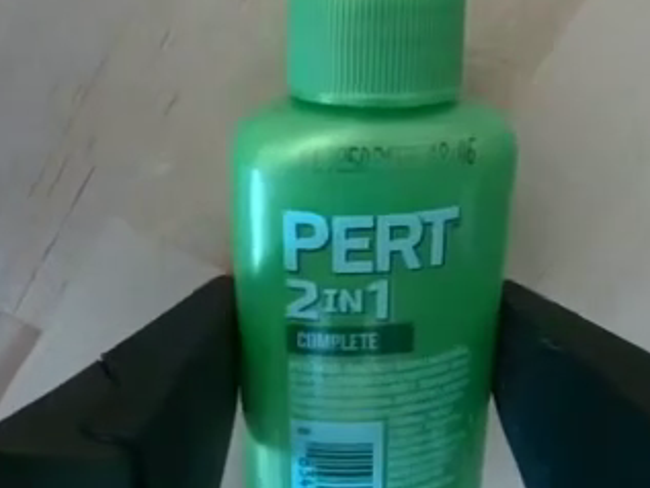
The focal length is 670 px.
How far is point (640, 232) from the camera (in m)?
0.100
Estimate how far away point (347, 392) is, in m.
0.086
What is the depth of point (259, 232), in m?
0.083
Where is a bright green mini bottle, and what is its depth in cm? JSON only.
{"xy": [370, 163], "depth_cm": 7.7}
